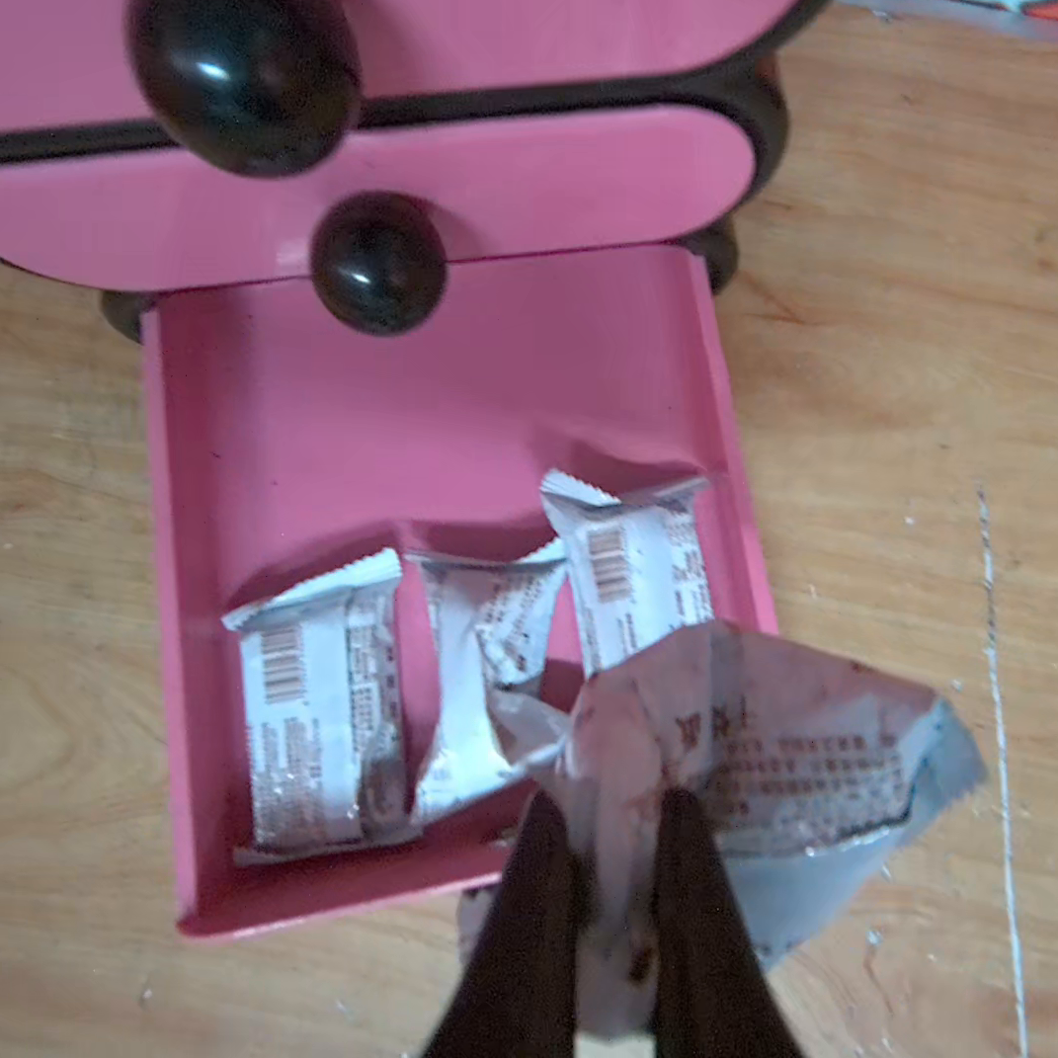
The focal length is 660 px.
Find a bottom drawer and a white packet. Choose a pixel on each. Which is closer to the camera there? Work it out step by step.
Bottom drawer: at (336, 443), depth ≈ 24.0 cm
White packet: at (639, 578), depth ≈ 21.2 cm
Comparison: 21.2 < 24.0
Answer: white packet
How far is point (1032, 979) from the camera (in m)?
0.211
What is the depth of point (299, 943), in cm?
21.0
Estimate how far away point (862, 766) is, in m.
0.092
